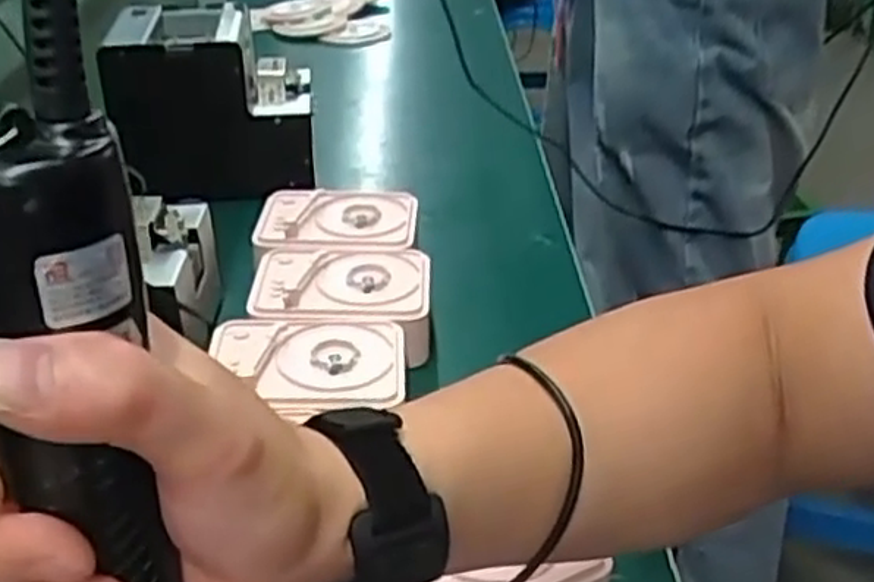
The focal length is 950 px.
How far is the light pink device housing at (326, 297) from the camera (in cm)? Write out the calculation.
Endpoints: (259, 259), (431, 315)
Actual size ≈ 13.2 cm
Size in pixels = √((431 - 259)² + (315 - 259)²) = 181 px
Depth = focal length · actual size / size in pixels = 950 · 13.2 / 181 = 69.3 cm
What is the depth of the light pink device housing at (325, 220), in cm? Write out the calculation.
Endpoints: (255, 226), (417, 214)
Actual size ≈ 13.1 cm
Size in pixels = √((417 - 255)² + (226 - 214)²) = 162 px
Depth = focal length · actual size / size in pixels = 950 · 13.1 / 162 = 76.8 cm
